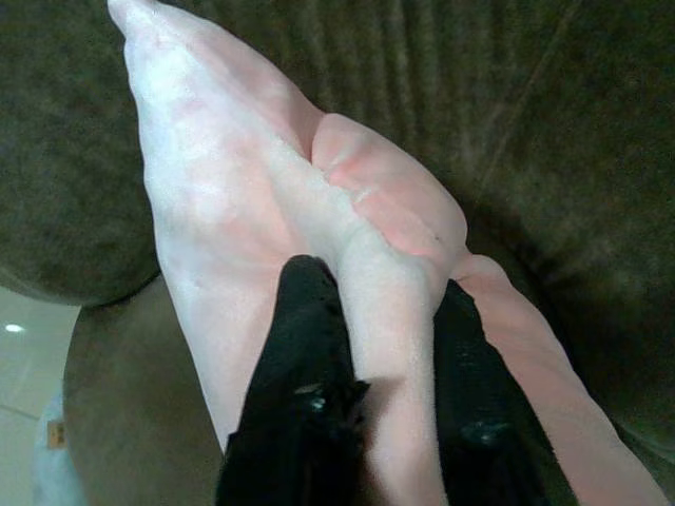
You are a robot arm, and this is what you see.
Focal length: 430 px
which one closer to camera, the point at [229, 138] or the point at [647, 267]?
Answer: point at [229, 138]
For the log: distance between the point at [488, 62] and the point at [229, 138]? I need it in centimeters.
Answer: 26.5
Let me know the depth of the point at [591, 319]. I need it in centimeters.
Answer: 34.7
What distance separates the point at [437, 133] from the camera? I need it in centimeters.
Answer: 38.8
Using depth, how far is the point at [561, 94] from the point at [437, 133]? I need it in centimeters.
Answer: 11.1
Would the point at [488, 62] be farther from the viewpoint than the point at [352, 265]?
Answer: yes
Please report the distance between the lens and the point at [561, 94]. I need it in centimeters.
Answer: 30.0
